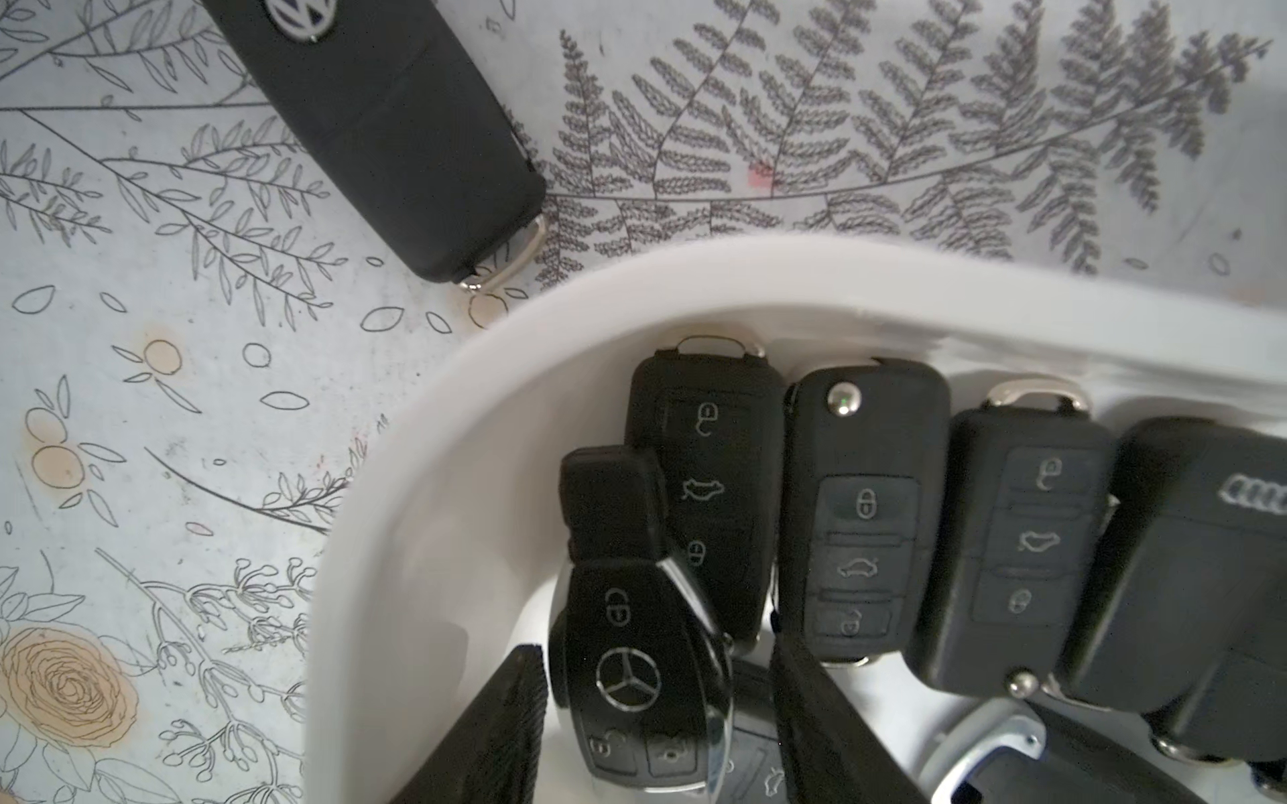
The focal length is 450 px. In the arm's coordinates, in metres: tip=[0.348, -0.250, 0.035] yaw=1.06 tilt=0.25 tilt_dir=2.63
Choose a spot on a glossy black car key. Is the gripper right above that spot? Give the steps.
Glossy black car key: at (1155, 584)
Spot straight below the gripper: (651, 660)
Gap right in the picture ≈ 0.105 m
Gap up in the picture ≈ 0.015 m
Picture right, in the arm's axes = (cos(yaw), sin(yaw)) = (cos(1.06), sin(1.06)) = (0.489, 0.872)
Picture up, in the arm's axes = (-sin(yaw), cos(yaw)) = (-0.872, 0.489)
Move = gap right × picture right + gap up × picture up = 0.105 × (0.489, 0.872) + 0.015 × (-0.872, 0.489) = (0.038, 0.099) m
New position = tip + move = (0.348, -0.250) + (0.038, 0.099) = (0.386, -0.151) m
Distance to move = √(0.038² + 0.099²) = 0.106 m
Lined up (within 0.02 m)? 0.106 ≥ 0.02, so no
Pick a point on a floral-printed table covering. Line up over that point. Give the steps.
Floral-printed table covering: at (221, 330)
Spot straight below the gripper: (651, 660)
Gap right in the picture ≈ -0.100 m
Gap up in the picture ≈ 0.063 m
Picture right, in the arm's axes = (cos(yaw), sin(yaw)) = (cos(1.06), sin(1.06)) = (0.489, 0.872)
Picture up, in the arm's axes = (-sin(yaw), cos(yaw)) = (-0.872, 0.489)
Move = gap right × picture right + gap up × picture up = -0.100 × (0.489, 0.872) + 0.063 × (-0.872, 0.489) = (-0.104, -0.056) m
New position = tip + move = (0.348, -0.250) + (-0.104, -0.056) = (0.244, -0.306) m
Distance to move = √((-0.104)² + (-0.056)²) = 0.118 m
Lined up before moving (within 0.02 m)? 0.118 ≥ 0.02, so no
